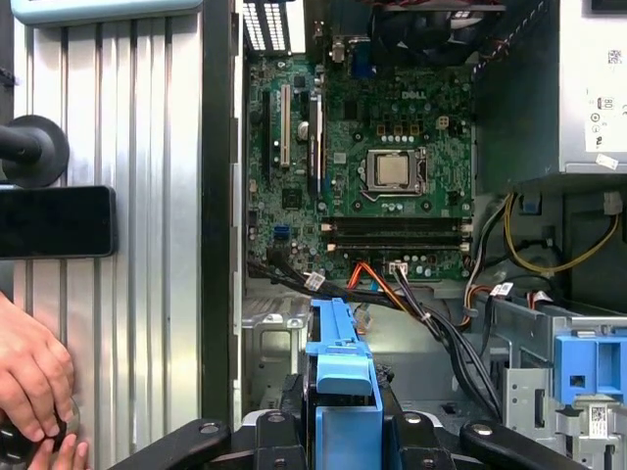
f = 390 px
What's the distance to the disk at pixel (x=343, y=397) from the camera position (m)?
Around 0.126 m.

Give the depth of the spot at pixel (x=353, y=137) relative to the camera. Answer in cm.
About 42.1 cm from the camera.

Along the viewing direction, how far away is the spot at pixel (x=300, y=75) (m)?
Close to 0.422 m.

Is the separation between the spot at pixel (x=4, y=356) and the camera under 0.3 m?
no

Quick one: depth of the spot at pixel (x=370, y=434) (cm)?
Approximately 11.8 cm.

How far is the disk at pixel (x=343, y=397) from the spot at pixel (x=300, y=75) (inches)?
Roughly 14.8 in in a straight line.

